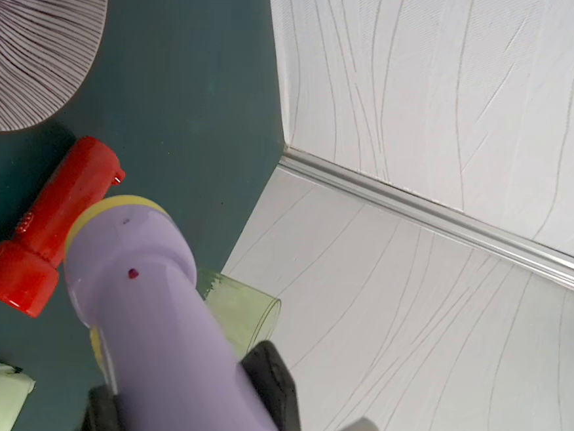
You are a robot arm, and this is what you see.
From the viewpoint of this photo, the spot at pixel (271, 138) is 0.707 m away.
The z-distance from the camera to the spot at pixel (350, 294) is 0.745 m.
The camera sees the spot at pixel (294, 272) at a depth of 0.762 m.
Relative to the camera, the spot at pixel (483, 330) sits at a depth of 0.717 m.
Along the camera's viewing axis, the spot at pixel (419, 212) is 0.778 m out.
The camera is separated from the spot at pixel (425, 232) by 0.786 m.
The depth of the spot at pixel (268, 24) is 0.549 m.
